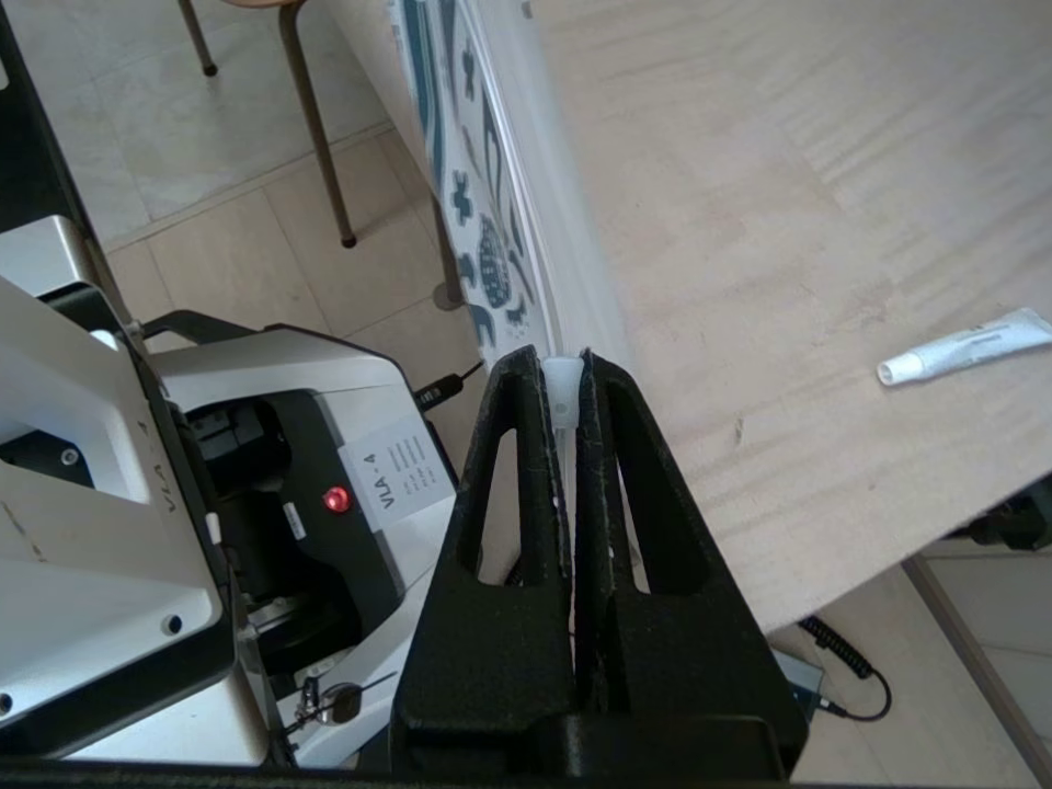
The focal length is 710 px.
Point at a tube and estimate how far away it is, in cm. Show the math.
Pixel: (971, 345)
Edges: (877, 372), (1048, 323)
Apparent span = √((1048 - 877)² + (372 - 323)²) = 178 px
Real span ≈ 6.8 cm
Distance = focal length × real span / apparent span = 710 × 6.8 / 178 = 27.1 cm
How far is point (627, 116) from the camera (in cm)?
29.9
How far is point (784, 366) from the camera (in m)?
0.269
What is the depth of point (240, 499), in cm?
77.2
